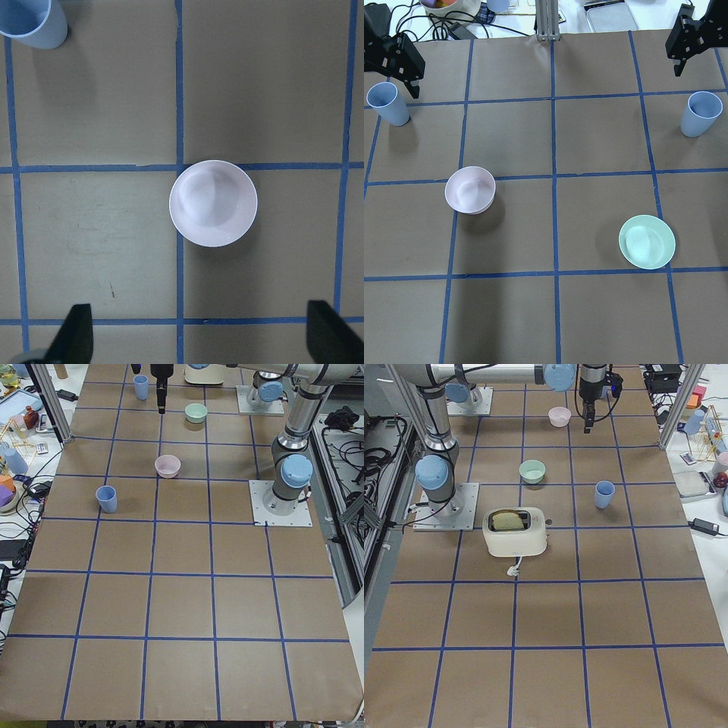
fingertips to the pale pink bowl located at (x=213, y=203), forward component along the gripper's pointing direction only? In cm, please. Leave out the unit. -> 35.7
Which side would I find the pale pink bowl located at (x=213, y=203) on relative to my fingers, left or right? -> right
